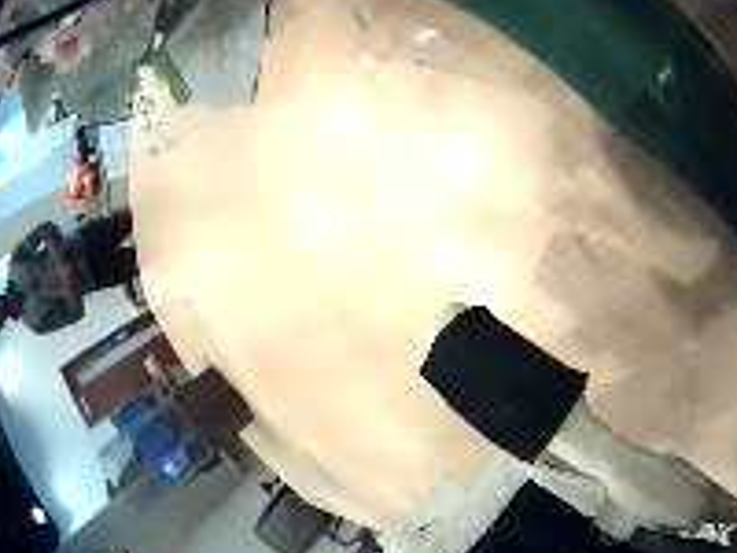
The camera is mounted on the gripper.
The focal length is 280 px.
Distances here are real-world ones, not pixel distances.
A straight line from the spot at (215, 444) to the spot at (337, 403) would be 30 cm long.
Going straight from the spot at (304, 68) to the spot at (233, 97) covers 5 cm.
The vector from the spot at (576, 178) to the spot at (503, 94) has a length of 4 cm.
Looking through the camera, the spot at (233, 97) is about 13 cm away.
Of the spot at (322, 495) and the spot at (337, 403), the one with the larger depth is the spot at (322, 495).
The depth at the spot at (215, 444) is 37 cm.
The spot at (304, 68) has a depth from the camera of 11 cm.
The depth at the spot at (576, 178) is 7 cm.
